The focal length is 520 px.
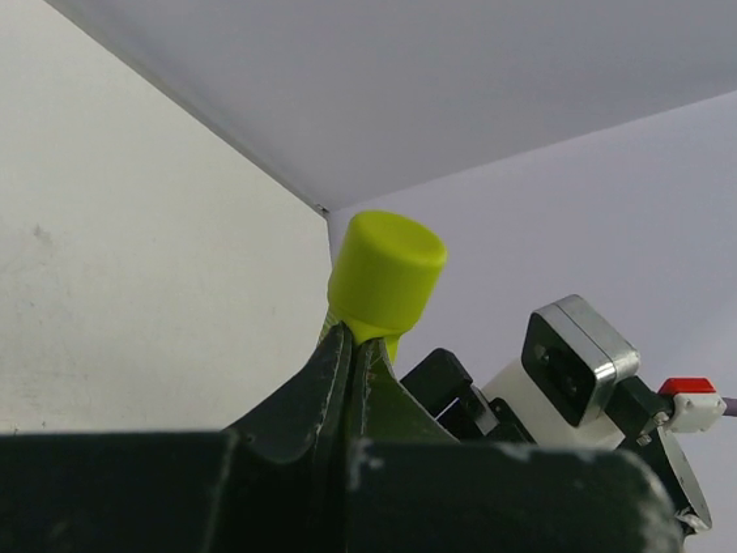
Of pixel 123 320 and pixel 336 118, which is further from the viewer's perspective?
pixel 336 118

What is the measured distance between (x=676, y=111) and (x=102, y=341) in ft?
3.24

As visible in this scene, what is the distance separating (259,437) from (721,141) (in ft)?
3.45

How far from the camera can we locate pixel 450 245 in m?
1.02

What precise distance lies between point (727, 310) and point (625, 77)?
0.41 m

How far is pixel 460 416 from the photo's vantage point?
0.831 feet

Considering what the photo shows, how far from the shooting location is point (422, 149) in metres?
0.96

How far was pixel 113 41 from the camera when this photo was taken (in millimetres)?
628

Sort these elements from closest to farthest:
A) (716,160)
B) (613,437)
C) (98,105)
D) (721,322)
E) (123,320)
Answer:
(613,437) < (123,320) < (98,105) < (721,322) < (716,160)

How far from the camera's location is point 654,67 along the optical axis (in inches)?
31.77

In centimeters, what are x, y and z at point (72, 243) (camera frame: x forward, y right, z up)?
(49.5, -28.6, 3.1)

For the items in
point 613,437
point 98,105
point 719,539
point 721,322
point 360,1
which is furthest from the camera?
point 721,322

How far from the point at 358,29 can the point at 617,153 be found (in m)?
0.55

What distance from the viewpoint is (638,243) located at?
2.916ft

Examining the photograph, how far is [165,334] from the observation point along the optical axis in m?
0.58

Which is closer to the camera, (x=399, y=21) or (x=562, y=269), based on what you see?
(x=399, y=21)

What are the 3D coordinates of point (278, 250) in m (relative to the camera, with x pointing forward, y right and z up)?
(0.873, -0.151, 0.044)

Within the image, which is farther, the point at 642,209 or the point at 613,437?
the point at 642,209

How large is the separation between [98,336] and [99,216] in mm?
128

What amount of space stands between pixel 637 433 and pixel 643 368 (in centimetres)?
70.5

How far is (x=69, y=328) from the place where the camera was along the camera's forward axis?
46.9 centimetres

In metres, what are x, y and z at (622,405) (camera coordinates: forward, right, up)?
(0.216, 0.108, -0.055)

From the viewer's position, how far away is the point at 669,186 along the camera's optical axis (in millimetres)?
893
